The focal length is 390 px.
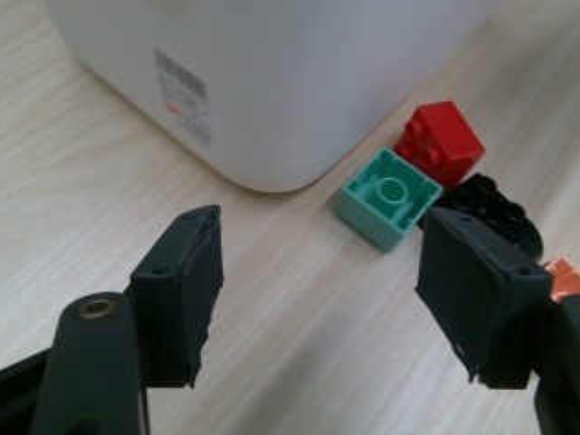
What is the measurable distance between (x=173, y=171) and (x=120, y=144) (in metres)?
0.03

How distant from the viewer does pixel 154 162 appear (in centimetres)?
18.6

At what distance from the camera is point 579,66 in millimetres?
260

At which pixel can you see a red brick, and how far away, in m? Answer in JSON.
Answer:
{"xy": [439, 142], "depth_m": 0.169}

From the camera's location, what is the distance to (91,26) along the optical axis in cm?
15.7

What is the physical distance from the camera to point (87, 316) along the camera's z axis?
0.07 m

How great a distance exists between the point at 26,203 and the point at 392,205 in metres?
0.16

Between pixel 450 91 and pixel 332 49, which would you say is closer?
pixel 332 49

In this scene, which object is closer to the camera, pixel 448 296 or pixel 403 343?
pixel 448 296

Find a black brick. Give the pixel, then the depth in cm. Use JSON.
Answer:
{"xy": [490, 211], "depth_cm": 16.8}

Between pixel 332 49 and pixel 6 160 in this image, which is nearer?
pixel 332 49

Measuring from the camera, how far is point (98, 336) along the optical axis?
61 millimetres

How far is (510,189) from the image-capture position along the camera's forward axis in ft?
0.66

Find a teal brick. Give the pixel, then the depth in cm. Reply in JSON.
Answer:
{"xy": [388, 196], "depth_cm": 17.4}

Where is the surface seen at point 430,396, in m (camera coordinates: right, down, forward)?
(0.053, 0.067, 0.148)

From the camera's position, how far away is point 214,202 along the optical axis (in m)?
0.18

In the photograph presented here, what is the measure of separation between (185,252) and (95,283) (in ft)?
0.32

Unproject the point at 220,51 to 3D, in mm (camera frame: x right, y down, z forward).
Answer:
(-20, -48, 113)

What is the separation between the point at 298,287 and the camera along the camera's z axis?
0.16m

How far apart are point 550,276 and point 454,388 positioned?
10.0 centimetres
